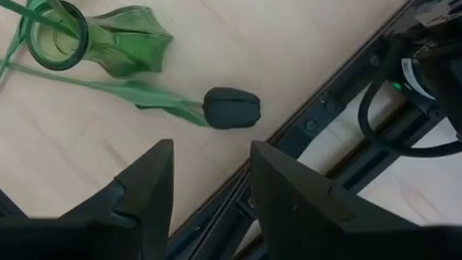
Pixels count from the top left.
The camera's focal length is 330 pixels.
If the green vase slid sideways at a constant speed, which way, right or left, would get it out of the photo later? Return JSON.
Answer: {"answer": "right"}
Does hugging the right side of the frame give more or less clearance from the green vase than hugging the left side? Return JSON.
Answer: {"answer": "more"}
